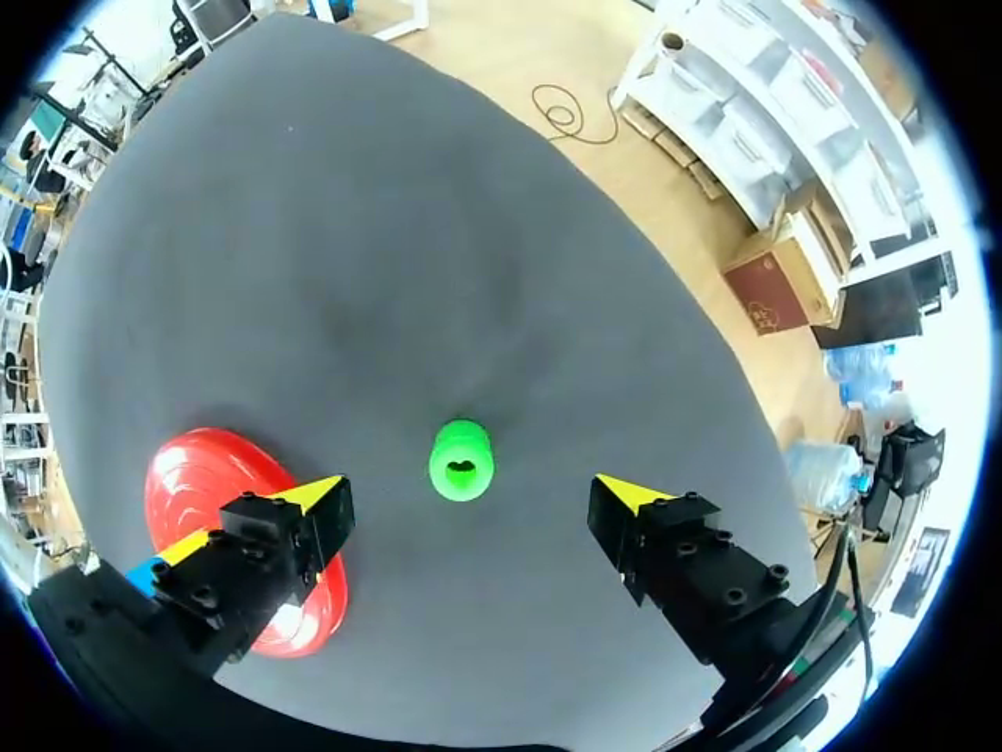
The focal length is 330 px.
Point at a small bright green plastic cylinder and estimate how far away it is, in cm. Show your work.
Pixel: (461, 462)
Endpoints: (429, 460), (492, 460)
Size in the image = 492 − 429 = 63 px
Real size ≈ 2.4 cm
Depth = focal length × real size ÷ size in the image = 330 × 2.4 ÷ 63 = 12.6 cm
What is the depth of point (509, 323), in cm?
17.1
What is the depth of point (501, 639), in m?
0.160
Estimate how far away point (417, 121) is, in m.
0.175
